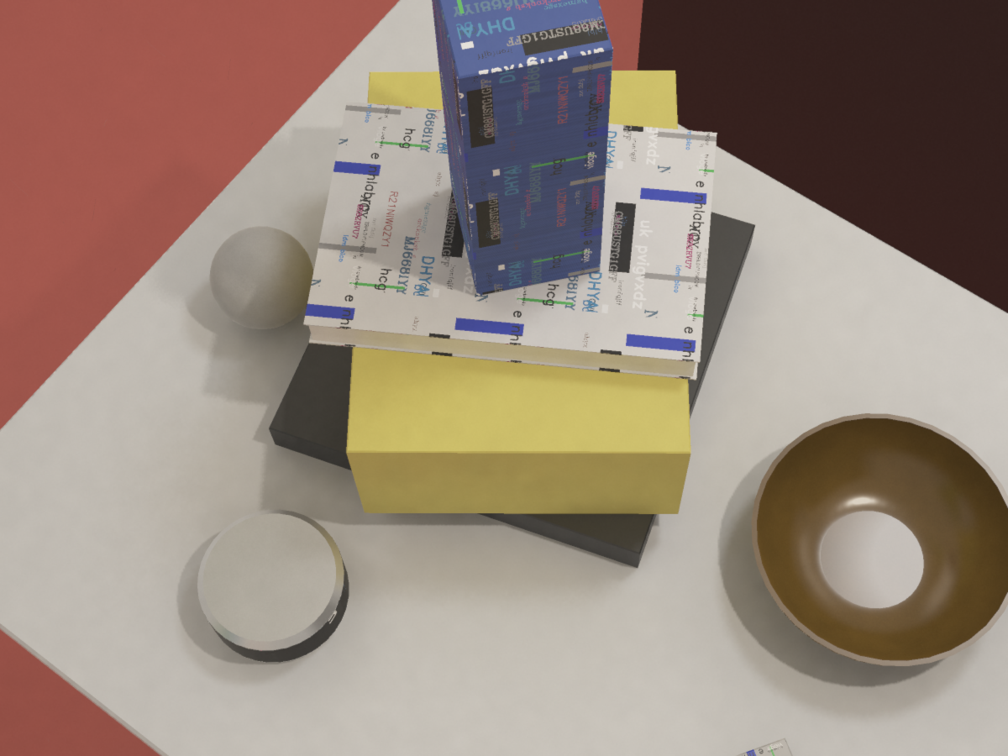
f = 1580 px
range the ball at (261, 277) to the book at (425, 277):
14.3 centimeters
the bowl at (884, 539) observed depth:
94.2 centimeters
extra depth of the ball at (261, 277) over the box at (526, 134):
23.4 centimeters
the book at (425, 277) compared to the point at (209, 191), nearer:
The book at (425, 277)
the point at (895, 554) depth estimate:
93.8 centimeters
